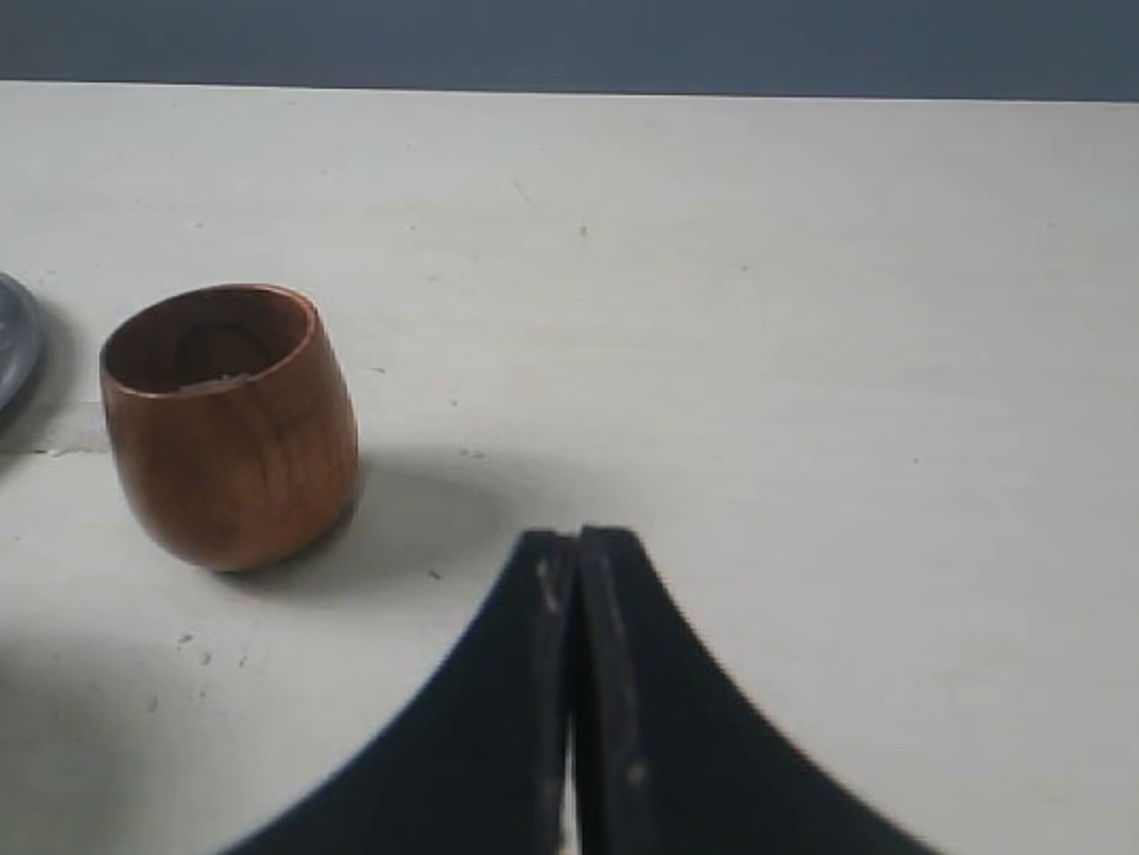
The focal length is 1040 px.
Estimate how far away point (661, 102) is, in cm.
66.7
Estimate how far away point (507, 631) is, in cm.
9.1
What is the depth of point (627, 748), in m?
0.074
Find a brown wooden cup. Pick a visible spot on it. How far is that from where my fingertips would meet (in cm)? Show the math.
Where the fingertips would meet: pixel (581, 602), depth ~ 12.0 cm
Brown wooden cup: pixel (229, 411), depth ~ 30.5 cm
Forward = object depth - fingertip depth = 30.5 - 12.0 = 18.5 cm
Right of the fingertips ~ -10.3 cm
Down from the fingertips ~ -0.7 cm
Total distance = sqrt(forward**2 + right**2 + down**2) = sqrt(18.5**2 + (-10.3)**2 + (-0.7)**2) = 21.2 cm
